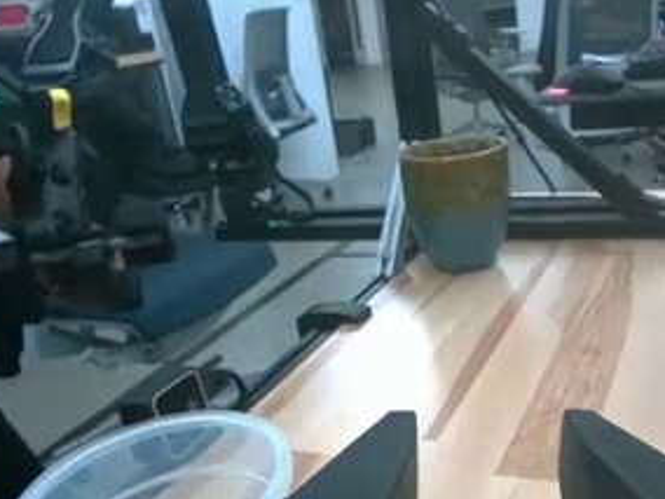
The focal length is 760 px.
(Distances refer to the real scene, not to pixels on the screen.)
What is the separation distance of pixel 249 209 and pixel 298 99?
3.642 metres

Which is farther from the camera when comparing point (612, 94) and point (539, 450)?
point (612, 94)

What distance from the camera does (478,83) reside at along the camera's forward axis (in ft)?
2.509

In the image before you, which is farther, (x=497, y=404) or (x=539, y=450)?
(x=497, y=404)

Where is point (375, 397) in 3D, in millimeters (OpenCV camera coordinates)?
(30, 100, 510)

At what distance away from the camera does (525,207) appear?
2.669 feet

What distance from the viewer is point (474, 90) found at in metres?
0.796

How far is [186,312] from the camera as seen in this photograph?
70.47 inches

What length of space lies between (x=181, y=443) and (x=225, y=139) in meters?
0.528

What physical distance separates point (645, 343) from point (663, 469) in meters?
0.475

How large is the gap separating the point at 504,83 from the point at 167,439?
54.0 cm

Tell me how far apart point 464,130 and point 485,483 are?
482 millimetres

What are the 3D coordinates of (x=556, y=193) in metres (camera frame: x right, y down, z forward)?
(0.251, -0.063, 0.837)

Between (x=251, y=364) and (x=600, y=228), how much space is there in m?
0.376

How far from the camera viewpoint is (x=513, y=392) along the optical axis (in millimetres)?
480

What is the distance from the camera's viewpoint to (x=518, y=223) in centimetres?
78.2

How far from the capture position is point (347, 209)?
3.057 feet

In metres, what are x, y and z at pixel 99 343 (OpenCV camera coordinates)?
(-0.540, 0.222, 1.841)

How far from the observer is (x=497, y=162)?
26.80 inches

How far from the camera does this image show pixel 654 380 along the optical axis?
464 millimetres

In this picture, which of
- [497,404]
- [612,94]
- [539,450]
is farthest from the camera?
[612,94]

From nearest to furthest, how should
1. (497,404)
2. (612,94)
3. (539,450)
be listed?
(539,450), (497,404), (612,94)
